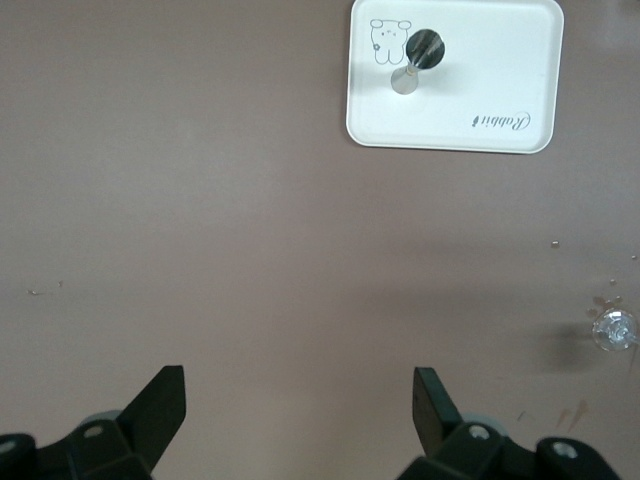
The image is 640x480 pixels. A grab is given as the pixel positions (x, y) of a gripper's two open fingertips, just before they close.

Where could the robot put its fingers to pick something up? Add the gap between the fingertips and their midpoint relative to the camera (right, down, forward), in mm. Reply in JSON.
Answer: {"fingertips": [[398, 42], [442, 72]], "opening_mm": 66, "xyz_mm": [122, -235, 484]}

